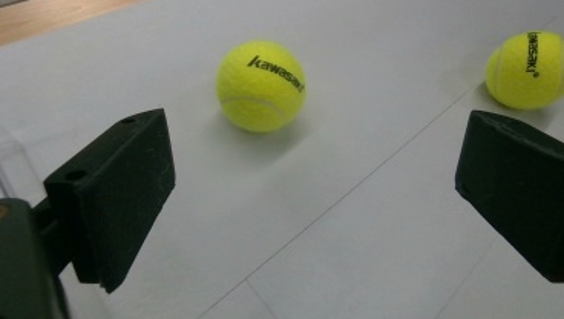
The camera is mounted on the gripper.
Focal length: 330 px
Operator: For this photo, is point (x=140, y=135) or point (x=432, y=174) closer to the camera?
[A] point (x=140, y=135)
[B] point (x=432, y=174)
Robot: A
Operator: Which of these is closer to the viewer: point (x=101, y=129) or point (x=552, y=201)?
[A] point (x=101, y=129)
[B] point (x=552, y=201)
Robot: B
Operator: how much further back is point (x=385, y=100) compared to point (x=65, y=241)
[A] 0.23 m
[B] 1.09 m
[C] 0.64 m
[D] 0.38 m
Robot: A
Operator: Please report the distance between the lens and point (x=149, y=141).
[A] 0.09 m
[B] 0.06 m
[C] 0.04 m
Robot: A
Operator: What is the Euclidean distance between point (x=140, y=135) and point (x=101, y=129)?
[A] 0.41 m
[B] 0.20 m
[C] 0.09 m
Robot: B
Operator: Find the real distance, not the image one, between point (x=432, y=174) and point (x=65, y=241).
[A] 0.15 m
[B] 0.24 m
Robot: B
